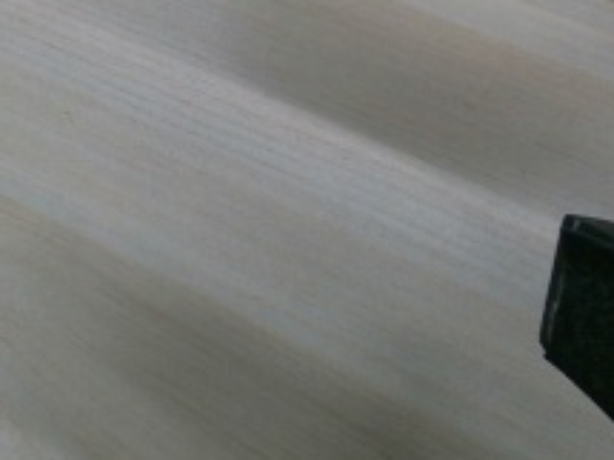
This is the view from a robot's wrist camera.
Prompt: From this vantage point, how far off is the spot at pixel (147,132) (centimetres)?
Response: 13.6 centimetres.

Prompt: From this vantage point, how far off is the spot at pixel (167,207) (centimetres)?
Response: 13.3 centimetres.

Prompt: From this vantage point, how far off is the spot at pixel (95,52) (centimetres)?
Response: 14.0 centimetres.

Prompt: From this vantage point, how far off is the spot at pixel (309,75) (centimetres)?
Response: 14.3 centimetres.

Prompt: From this vantage point, how far off is the spot at pixel (158,18) (centimetres)?
Response: 14.3 centimetres.

Prompt: From this vantage point, how far off is the spot at pixel (55,78) (centimetres)?
Response: 13.8 centimetres.

